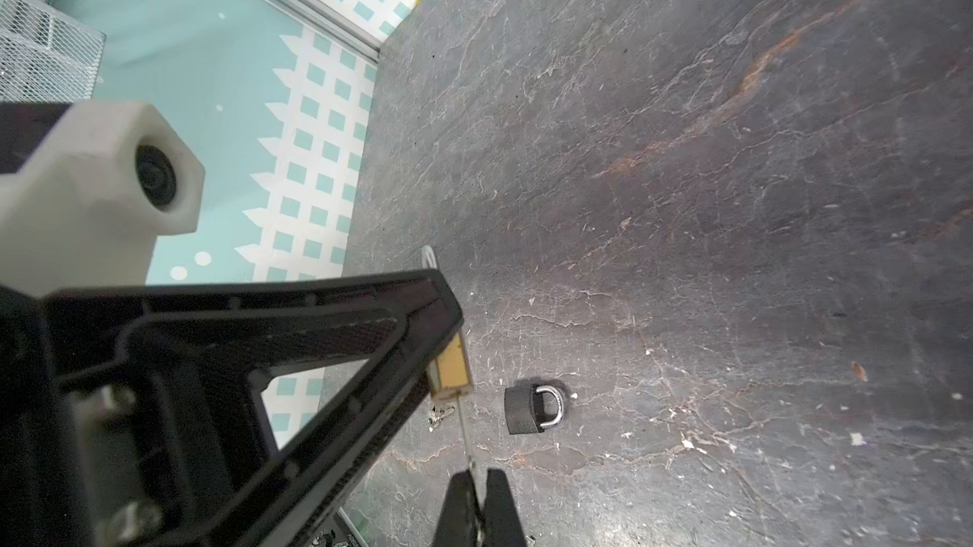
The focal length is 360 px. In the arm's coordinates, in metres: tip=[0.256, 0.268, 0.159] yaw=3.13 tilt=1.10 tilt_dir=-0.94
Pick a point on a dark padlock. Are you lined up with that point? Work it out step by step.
Dark padlock: at (523, 398)
Going straight down, the gripper lands at: (477, 498)
Gap right in the picture ≈ -0.104 m, ignoring height (the point only appears right of the landing spot because of the viewpoint)
Gap up in the picture ≈ 0.034 m
Picture right, in the arm's axes = (cos(yaw), sin(yaw)) = (cos(3.13), sin(3.13)) = (-1.000, 0.012)
Picture up, in the arm's axes = (-sin(yaw), cos(yaw)) = (-0.012, -1.000)
Move = gap right × picture right + gap up × picture up = -0.104 × (-1.000, 0.012) + 0.034 × (-0.012, -1.000) = (0.104, -0.035) m
New position = tip + move = (0.256, 0.268) + (0.104, -0.035) = (0.360, 0.233) m
Length of the move = √(0.104² + (-0.035)²) = 0.110 m
Lined up (within 0.02 m)? 0.110 ≥ 0.02, so no
